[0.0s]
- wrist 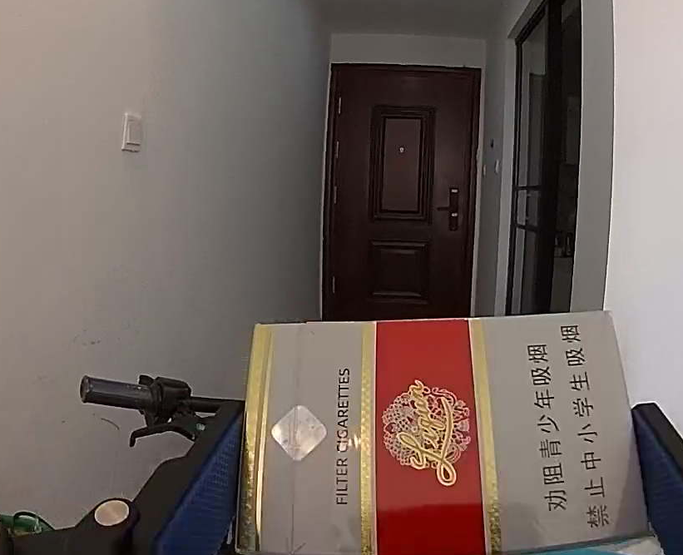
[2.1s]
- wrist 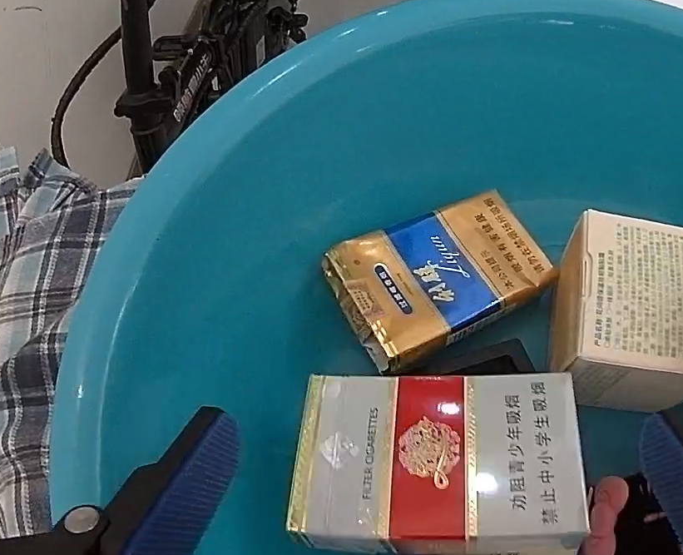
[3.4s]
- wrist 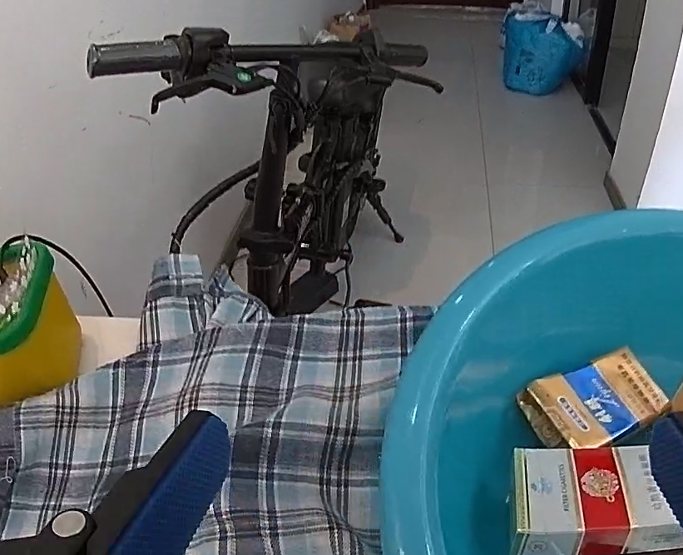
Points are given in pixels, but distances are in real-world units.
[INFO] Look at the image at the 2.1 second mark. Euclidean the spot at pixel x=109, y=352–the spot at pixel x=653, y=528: 0.6 ft.
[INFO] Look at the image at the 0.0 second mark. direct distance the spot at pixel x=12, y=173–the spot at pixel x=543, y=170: 7.3 ft.
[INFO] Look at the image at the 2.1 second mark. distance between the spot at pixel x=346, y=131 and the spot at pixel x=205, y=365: 0.3 ft.
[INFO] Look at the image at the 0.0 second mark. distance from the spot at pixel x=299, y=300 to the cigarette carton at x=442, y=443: 10.9 ft.
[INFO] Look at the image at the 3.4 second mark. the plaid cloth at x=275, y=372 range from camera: 1.1 ft.
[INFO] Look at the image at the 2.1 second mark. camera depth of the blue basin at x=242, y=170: 0.6 ft.
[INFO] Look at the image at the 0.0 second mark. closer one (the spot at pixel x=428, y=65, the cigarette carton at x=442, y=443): The cigarette carton at x=442, y=443.
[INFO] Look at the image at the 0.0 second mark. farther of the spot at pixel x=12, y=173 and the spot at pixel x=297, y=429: The spot at pixel x=12, y=173.
